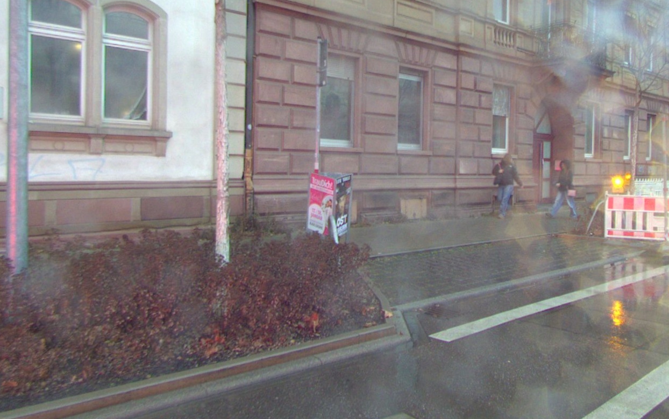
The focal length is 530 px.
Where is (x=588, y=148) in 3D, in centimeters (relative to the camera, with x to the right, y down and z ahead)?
(928, -214, 1911)

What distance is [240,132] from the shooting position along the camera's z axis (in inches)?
389

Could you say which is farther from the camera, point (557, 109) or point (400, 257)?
point (557, 109)

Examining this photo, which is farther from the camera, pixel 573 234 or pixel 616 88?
pixel 616 88

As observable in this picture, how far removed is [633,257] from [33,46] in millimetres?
11804

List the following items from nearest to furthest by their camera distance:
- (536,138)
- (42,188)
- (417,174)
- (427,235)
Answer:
(42,188) < (427,235) < (417,174) < (536,138)

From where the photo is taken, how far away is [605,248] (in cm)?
1025

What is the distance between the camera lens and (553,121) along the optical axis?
17843mm

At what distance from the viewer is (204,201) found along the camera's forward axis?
31.4 ft

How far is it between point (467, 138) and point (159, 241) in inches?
330

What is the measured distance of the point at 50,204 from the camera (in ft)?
26.5

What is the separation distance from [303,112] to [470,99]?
209 inches

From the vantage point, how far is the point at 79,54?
837 cm

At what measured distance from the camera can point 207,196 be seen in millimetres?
9603

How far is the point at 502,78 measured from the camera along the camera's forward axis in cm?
1475

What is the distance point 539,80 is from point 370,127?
675 cm

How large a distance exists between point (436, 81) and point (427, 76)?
26cm

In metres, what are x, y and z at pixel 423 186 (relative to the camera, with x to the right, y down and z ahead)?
(2.18, -0.54, 12.96)

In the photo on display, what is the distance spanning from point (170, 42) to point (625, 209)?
9.69 metres

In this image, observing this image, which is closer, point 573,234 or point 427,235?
point 427,235

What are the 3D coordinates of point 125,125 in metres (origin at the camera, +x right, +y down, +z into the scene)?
(-3.47, -1.35, 8.90)

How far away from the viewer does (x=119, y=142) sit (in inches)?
341

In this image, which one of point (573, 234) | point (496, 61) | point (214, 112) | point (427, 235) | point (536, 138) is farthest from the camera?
point (536, 138)
